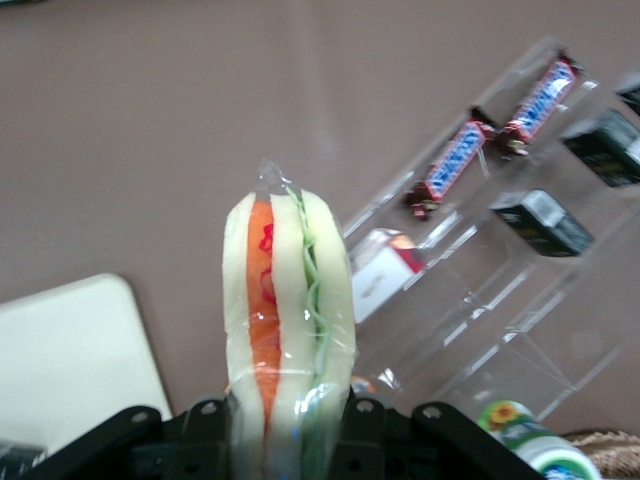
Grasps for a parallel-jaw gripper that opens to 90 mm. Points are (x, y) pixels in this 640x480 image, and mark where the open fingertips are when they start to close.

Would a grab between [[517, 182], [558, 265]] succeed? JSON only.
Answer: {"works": true}

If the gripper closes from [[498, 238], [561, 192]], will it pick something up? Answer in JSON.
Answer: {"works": true}

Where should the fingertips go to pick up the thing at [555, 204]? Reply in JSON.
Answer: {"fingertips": [[517, 249], [565, 203]]}

